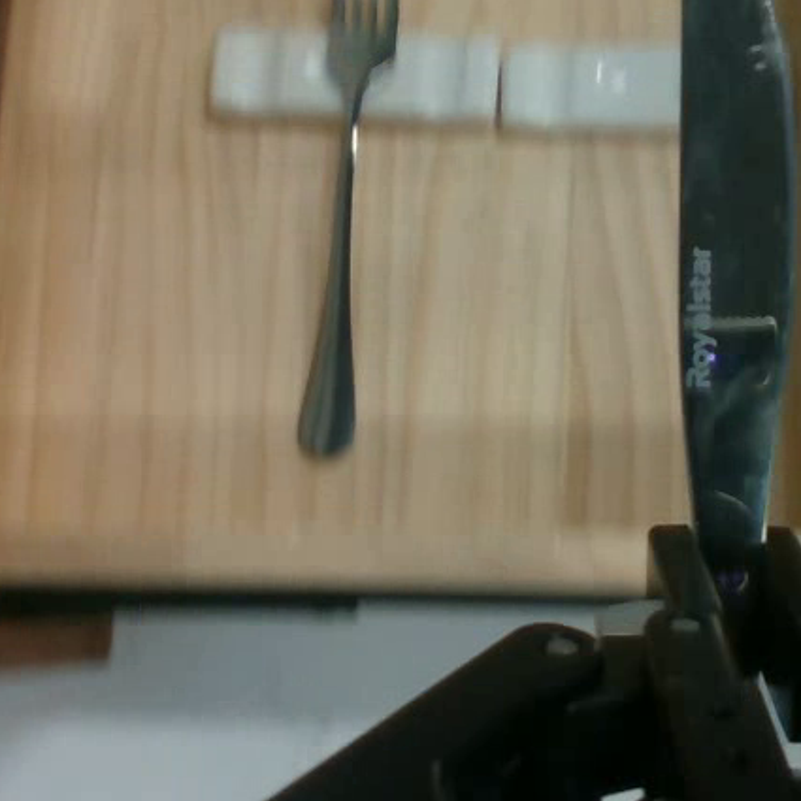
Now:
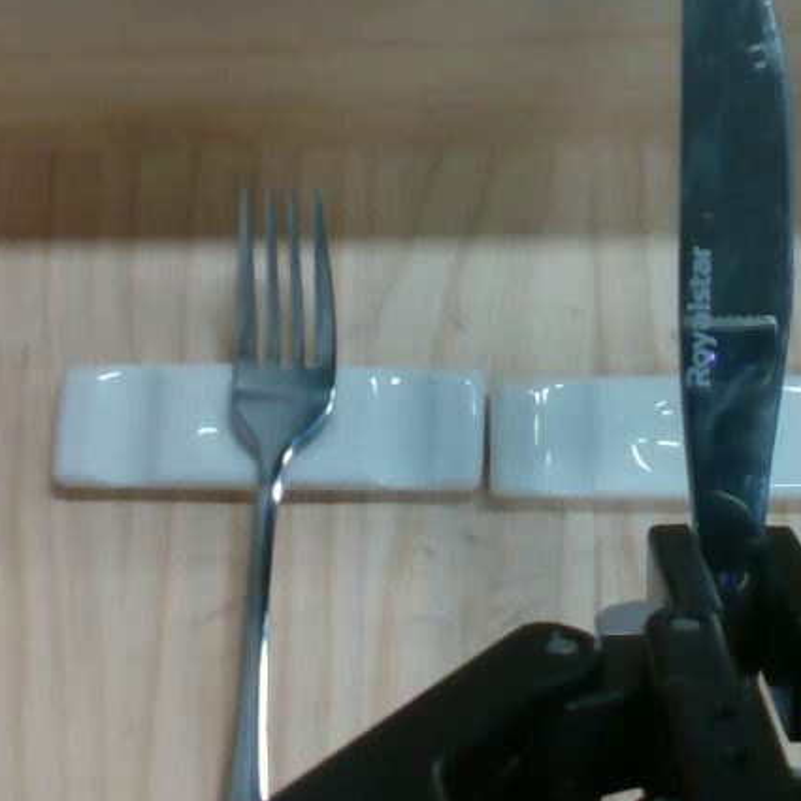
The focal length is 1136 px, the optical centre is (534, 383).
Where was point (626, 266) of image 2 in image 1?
out of view
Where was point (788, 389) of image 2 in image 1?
hidden
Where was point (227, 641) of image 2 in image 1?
[323, 218]
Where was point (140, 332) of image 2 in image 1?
[264, 14]
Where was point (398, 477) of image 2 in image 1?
[439, 110]
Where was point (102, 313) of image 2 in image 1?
[239, 1]
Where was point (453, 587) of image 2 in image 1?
[474, 188]
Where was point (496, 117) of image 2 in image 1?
out of view
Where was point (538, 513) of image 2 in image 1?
[534, 142]
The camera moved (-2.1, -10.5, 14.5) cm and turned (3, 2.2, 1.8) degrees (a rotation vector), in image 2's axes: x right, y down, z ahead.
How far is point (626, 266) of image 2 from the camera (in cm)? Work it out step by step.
Match in image 1: out of view, so can't triangulate
Depth by eye ≈ 31.8 cm
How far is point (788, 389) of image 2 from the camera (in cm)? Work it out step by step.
Match in image 1: hidden, so can't triangulate
Depth by eye ≈ 29.9 cm
